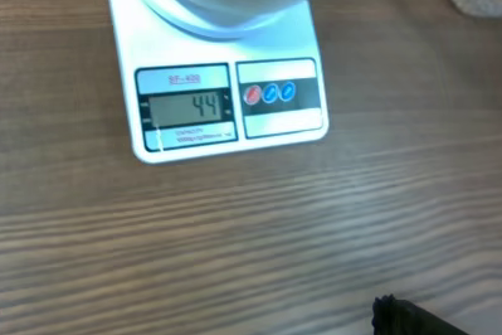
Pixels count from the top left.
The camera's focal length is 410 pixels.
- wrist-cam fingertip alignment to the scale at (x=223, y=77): 2.0 cm right, 0.6 cm up
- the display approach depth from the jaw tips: 19.8 cm
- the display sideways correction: 0.4 cm left
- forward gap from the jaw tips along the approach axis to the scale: 21.3 cm
